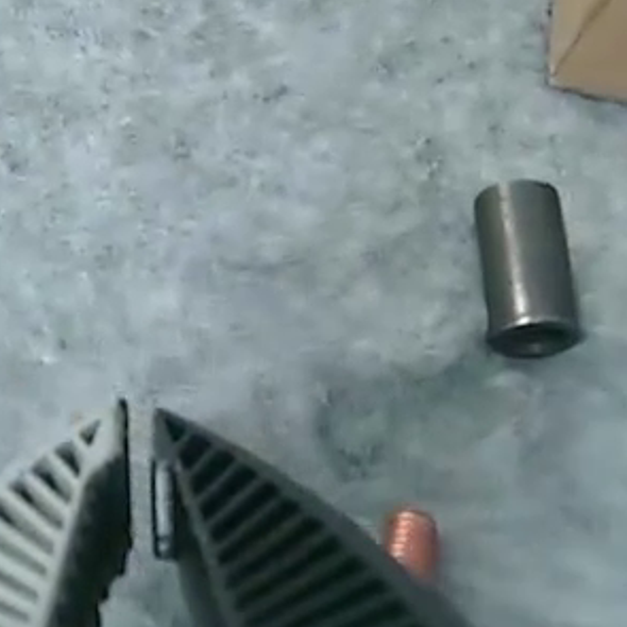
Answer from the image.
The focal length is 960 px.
End to end, the sleeve at [528, 270] spans about 0.03 metres.
